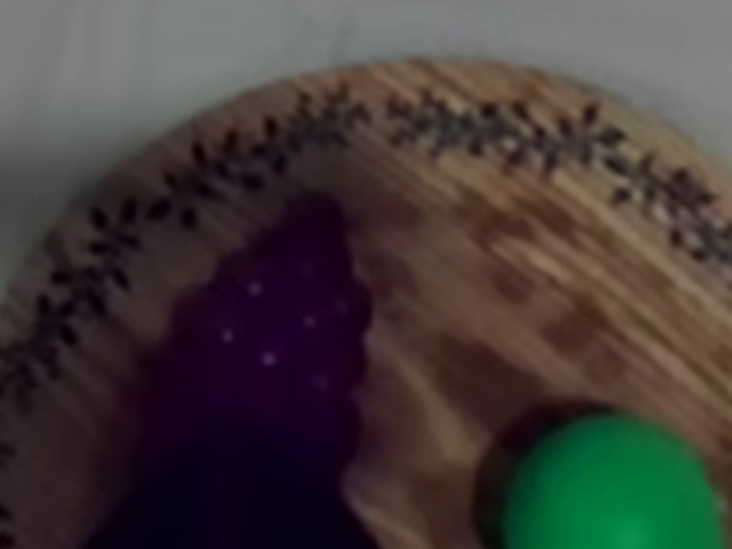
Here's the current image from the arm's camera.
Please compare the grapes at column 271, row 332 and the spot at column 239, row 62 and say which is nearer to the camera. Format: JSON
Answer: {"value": "grapes at column 271, row 332"}
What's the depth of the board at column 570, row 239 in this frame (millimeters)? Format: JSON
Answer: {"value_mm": 360}
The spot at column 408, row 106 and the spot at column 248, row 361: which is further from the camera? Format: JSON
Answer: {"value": "spot at column 408, row 106"}
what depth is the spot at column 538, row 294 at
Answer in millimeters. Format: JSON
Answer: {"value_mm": 360}
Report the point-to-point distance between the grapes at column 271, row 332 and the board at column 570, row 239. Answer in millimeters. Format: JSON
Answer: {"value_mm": 106}
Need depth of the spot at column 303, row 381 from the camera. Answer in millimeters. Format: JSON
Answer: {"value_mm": 315}
